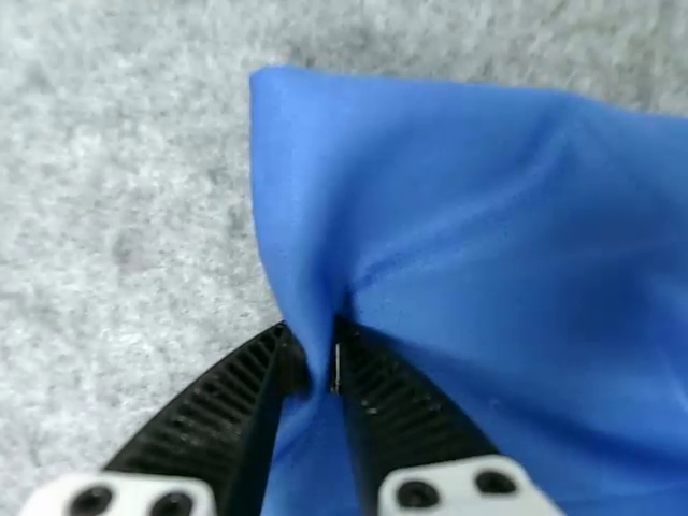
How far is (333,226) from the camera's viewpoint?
4.19 inches

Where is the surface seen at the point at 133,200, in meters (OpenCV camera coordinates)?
(-0.043, -0.011, 0.107)

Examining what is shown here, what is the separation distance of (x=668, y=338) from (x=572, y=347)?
22mm

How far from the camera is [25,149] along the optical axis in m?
0.102

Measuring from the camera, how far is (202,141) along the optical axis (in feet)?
0.333

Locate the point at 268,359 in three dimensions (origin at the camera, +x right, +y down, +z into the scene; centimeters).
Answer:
(-1.4, 2.4, 10.9)

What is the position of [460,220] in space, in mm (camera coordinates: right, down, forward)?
(29, -7, 109)

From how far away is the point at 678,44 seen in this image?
3.74 inches

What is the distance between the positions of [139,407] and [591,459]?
0.392 ft

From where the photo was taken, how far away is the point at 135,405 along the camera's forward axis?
130 mm

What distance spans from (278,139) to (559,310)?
0.076m

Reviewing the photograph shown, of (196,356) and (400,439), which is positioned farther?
(196,356)

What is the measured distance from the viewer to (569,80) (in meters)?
0.098

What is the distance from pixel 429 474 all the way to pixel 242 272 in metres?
0.061

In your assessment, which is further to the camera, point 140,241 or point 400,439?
point 140,241

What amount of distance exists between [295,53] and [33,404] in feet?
0.367

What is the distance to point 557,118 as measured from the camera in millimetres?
98

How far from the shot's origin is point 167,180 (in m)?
0.105

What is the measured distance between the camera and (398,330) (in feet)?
0.389

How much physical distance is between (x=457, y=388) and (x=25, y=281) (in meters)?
0.107

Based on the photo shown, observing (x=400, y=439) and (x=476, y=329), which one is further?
(x=476, y=329)
